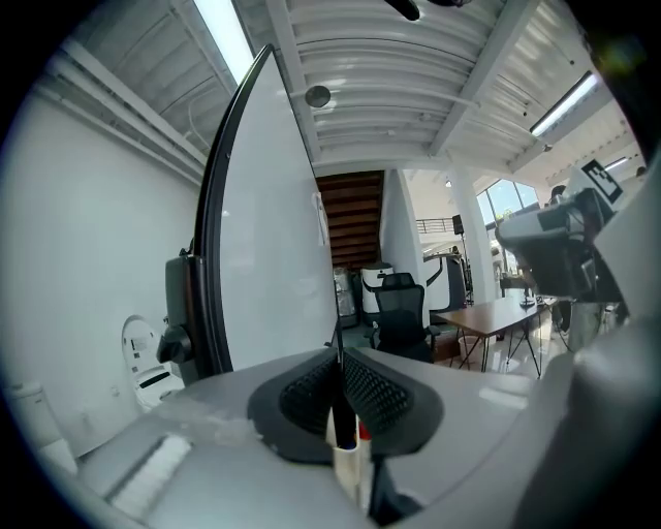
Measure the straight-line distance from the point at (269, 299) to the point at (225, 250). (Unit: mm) 98 millimeters.
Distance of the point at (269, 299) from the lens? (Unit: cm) 20.3 centimeters.
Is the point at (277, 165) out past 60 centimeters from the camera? No.
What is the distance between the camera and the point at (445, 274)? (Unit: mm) 2027 millimeters.
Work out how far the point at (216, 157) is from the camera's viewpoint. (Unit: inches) 4.3 inches.
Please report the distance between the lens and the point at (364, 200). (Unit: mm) 2609 millimeters.
